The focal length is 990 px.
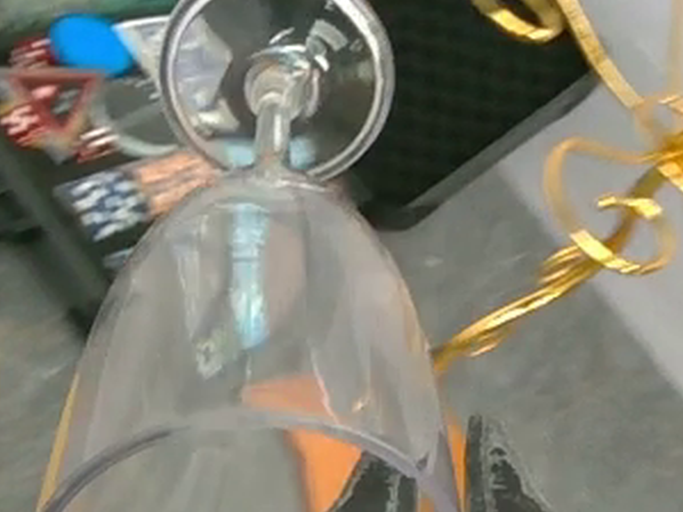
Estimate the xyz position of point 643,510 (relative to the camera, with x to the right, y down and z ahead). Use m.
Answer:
(0.232, 0.196, 0.727)

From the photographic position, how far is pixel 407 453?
12.3 centimetres

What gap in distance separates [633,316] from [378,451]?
77.1 cm

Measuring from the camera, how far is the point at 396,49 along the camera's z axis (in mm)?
754

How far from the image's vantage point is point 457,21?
2.468 ft

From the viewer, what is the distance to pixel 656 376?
2.715 feet

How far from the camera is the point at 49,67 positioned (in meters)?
0.65

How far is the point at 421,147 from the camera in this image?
0.73 m

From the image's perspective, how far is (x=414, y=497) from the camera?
10.9cm

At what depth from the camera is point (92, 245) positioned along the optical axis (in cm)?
58.3

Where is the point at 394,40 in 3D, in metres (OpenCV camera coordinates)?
(0.042, -0.161, 0.755)

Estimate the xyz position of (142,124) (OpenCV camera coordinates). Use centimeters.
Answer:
(-12.2, -8.1, 64.7)

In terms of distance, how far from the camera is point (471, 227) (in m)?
0.83

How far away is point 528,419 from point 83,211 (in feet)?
1.16
